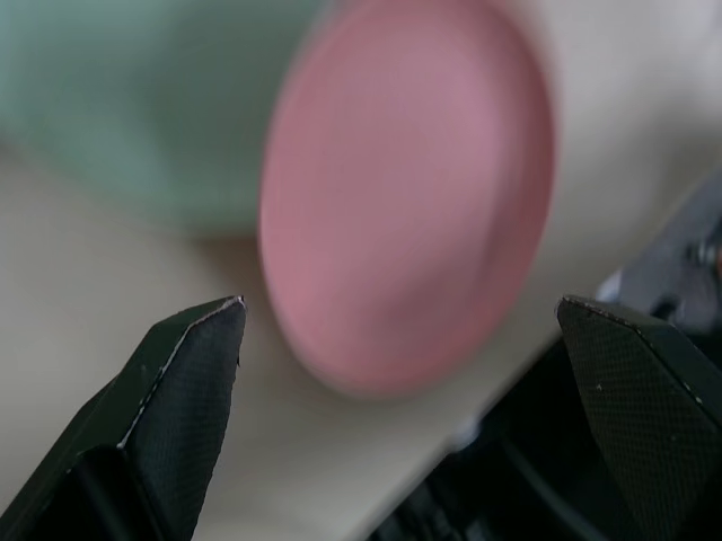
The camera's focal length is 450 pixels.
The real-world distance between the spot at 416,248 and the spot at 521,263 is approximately 7 centimetres.
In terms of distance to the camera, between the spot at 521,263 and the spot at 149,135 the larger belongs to the spot at 521,263.
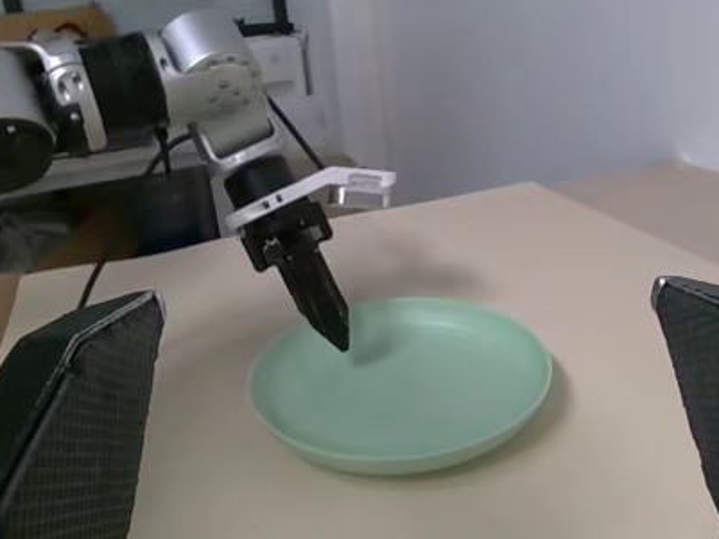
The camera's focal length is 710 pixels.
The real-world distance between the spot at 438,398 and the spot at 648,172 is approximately 53 centimetres.
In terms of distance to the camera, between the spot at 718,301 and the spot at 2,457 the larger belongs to the spot at 718,301.
